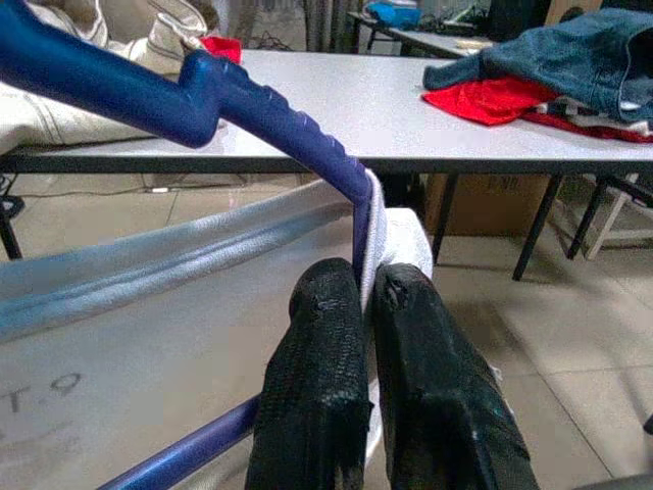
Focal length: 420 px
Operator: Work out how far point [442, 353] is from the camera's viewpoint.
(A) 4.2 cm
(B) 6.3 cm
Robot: (B) 6.3 cm
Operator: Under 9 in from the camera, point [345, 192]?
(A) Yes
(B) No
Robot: (A) Yes
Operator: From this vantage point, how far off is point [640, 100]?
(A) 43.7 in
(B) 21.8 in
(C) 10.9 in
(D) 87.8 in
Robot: (B) 21.8 in
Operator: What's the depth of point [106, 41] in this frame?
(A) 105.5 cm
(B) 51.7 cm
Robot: (B) 51.7 cm
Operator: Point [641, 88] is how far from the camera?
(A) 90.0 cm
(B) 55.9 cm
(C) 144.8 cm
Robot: (B) 55.9 cm
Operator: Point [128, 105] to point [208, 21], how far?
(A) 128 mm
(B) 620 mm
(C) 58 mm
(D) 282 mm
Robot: (B) 620 mm
